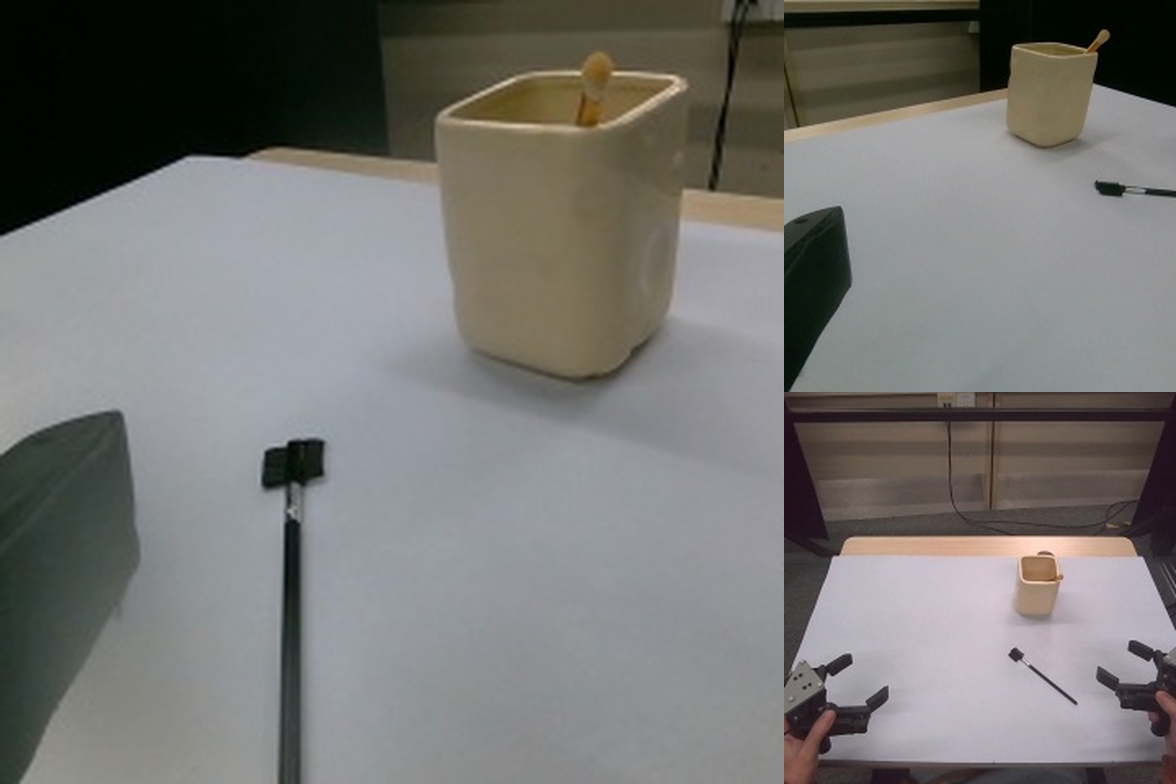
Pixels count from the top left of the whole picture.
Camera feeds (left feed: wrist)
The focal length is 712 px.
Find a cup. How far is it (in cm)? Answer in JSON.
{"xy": [560, 223], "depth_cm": 26.4}
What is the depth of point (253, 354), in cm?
37.1
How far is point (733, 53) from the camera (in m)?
1.297
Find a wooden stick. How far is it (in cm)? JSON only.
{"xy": [593, 86], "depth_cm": 22.9}
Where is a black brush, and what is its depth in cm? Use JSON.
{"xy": [288, 602], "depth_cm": 23.0}
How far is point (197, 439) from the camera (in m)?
0.314
